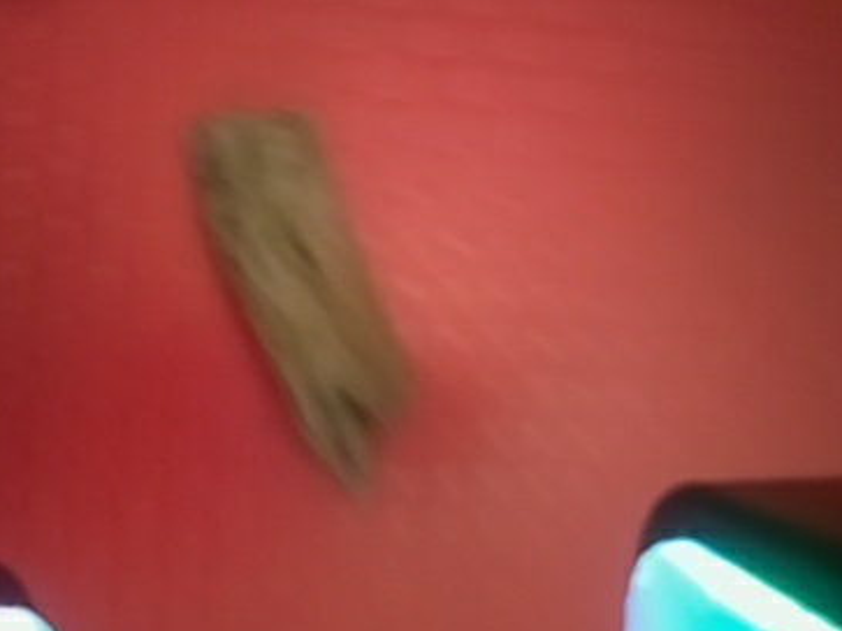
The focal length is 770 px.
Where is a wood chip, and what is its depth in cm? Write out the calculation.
Position in the image: (277, 221)
Edge pixels: (236, 115), (370, 454)
Size in the image = sqrt((370 - 236)**2 + (454 - 115)**2) = 365 px
Physical size ~ 6.1 cm
Distance = focal length * physical size / size in the image = 770 * 6.1 / 365 = 12.9 cm
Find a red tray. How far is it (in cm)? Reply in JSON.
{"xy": [724, 149], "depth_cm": 13.9}
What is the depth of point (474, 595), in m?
0.14
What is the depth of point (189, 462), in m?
0.13
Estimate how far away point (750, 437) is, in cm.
13.9
